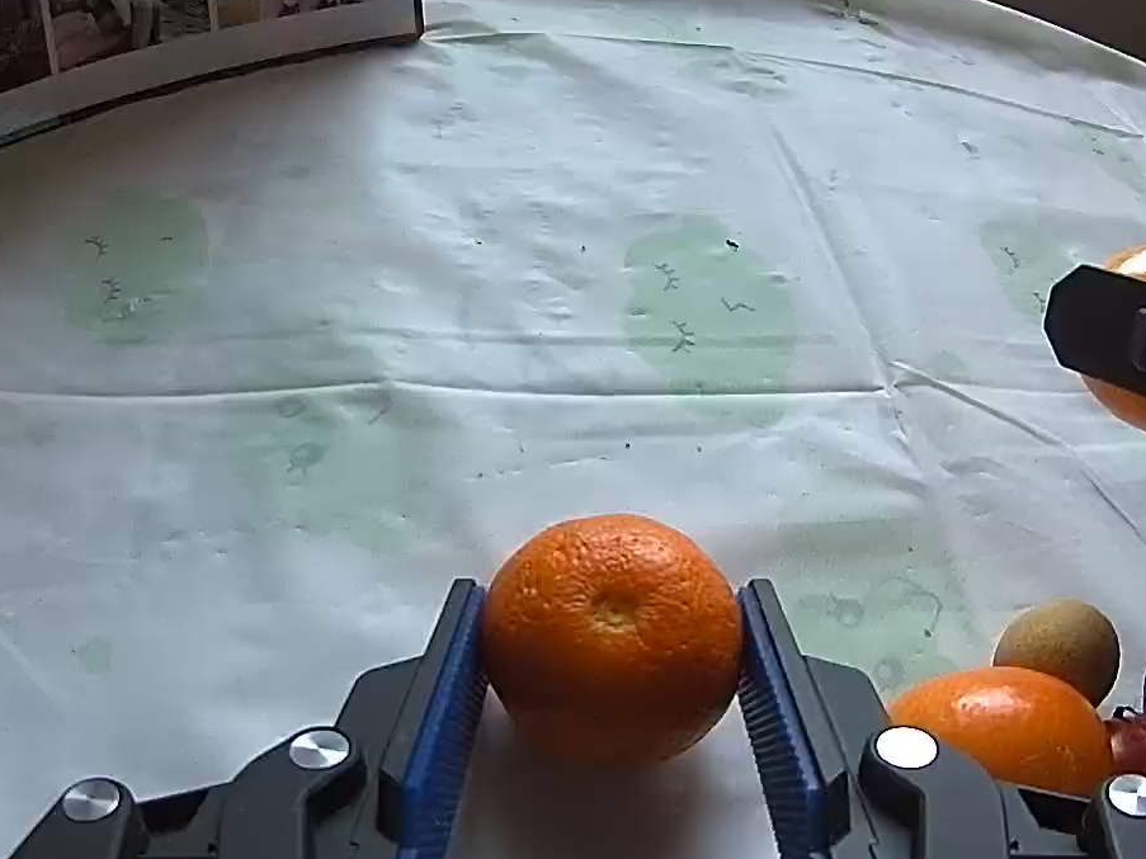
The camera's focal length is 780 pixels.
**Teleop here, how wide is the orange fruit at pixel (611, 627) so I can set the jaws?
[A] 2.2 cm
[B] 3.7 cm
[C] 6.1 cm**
B

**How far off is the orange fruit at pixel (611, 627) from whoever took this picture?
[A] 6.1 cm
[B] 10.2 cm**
B

